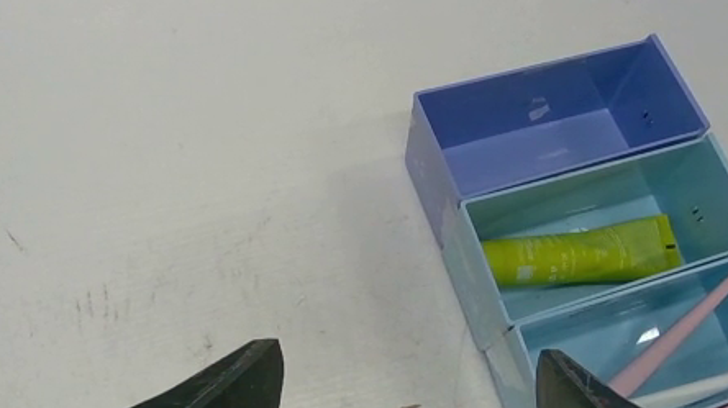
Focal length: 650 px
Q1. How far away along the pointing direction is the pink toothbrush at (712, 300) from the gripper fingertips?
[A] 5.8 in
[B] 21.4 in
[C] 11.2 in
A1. A

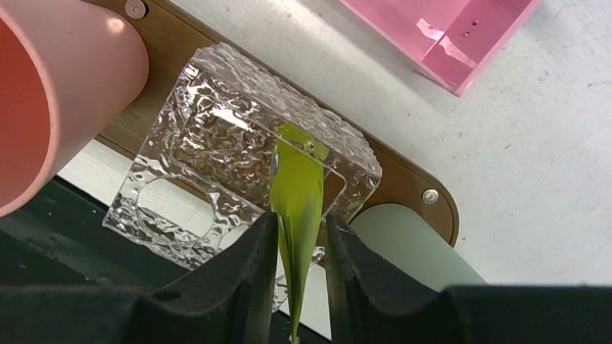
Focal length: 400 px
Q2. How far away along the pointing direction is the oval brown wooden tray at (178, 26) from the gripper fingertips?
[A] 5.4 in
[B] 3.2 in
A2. A

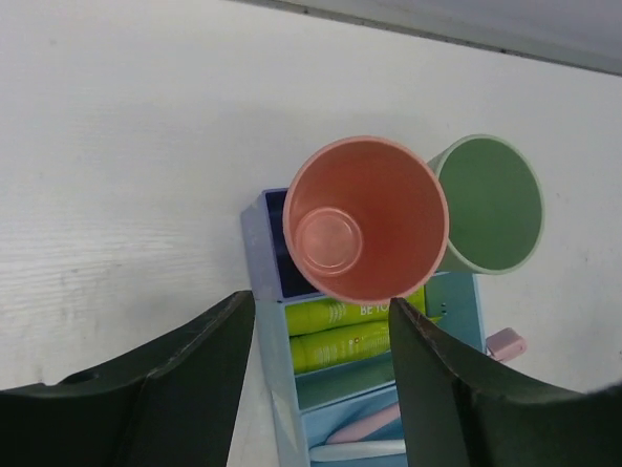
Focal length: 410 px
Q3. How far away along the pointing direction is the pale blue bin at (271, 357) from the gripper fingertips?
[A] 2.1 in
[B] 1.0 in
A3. A

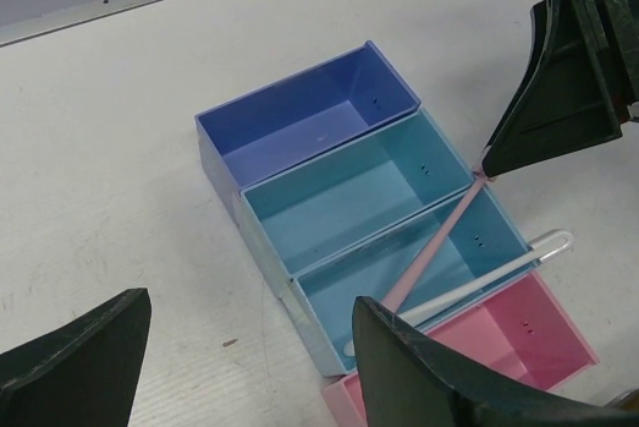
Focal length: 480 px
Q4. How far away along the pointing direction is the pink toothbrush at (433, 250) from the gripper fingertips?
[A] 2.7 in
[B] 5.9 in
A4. B

